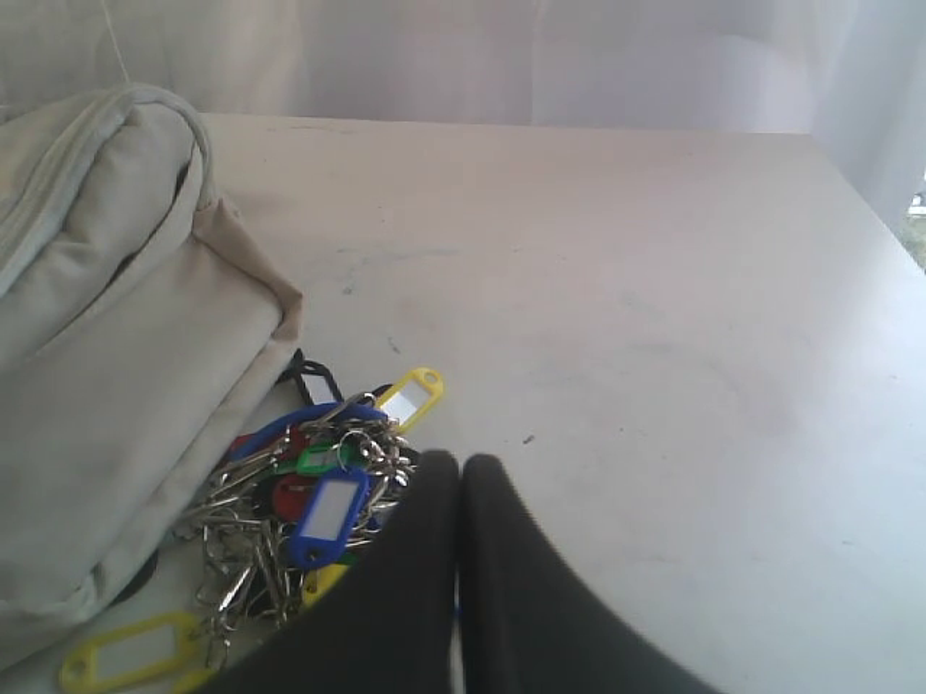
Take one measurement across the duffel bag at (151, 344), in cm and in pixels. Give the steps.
Actual size ≈ 18.5 cm
Endpoints: (151, 86), (151, 554)
Size in the image = 554 - 86 = 468 px
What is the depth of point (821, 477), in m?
0.332
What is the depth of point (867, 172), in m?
0.738
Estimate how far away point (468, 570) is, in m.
0.093
